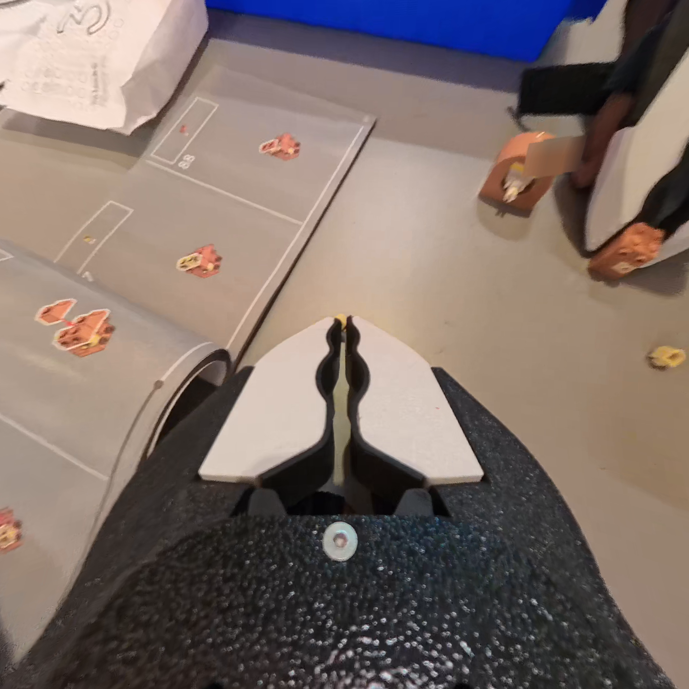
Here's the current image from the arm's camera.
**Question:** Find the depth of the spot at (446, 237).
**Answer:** Approximately 172 millimeters.

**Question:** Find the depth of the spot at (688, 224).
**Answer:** Approximately 137 millimeters.

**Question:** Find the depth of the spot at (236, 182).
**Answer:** Approximately 182 millimeters.

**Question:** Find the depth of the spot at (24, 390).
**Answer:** Approximately 116 millimeters.

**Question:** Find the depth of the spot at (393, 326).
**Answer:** Approximately 158 millimeters.

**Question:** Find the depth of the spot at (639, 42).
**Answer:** Approximately 128 millimeters.

